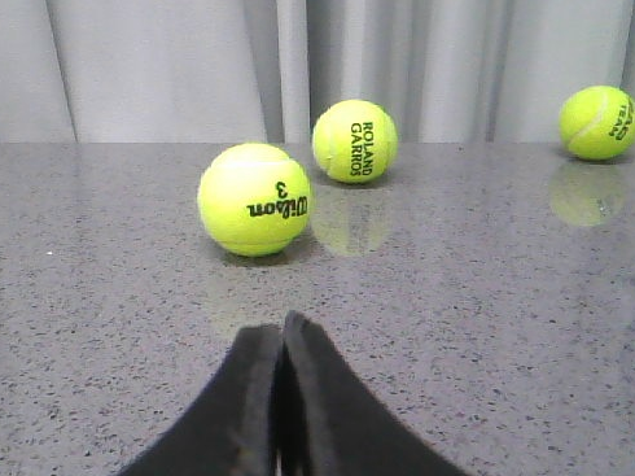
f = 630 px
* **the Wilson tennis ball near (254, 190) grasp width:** 6.5 centimetres.
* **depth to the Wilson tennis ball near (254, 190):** 35.5 centimetres.
